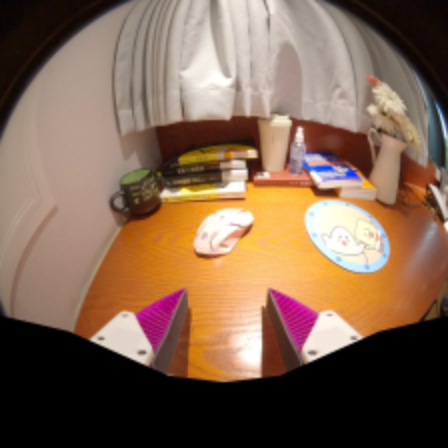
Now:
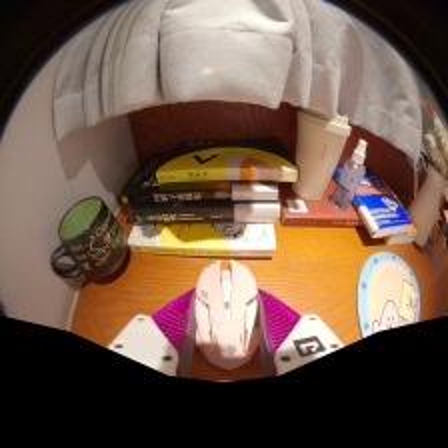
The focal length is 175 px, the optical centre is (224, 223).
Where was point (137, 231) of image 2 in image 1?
[166, 190]
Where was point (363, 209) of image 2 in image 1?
[312, 172]
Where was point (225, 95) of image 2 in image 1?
[208, 117]
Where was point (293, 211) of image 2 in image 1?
[259, 177]
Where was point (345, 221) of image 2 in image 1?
[298, 181]
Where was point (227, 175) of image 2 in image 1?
[217, 157]
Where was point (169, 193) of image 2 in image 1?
[186, 167]
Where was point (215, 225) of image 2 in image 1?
[212, 184]
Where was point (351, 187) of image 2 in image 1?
[297, 158]
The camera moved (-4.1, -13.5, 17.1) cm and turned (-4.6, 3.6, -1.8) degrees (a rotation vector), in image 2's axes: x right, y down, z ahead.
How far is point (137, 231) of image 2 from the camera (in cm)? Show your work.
Match in image 1: (166, 190)
Lens distortion: too large to triangulate
Depth by eye ≈ 24.7 cm
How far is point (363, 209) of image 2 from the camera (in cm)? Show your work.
Match in image 1: (312, 172)
Lens distortion: too large to triangulate
Depth by eye ≈ 24.5 cm
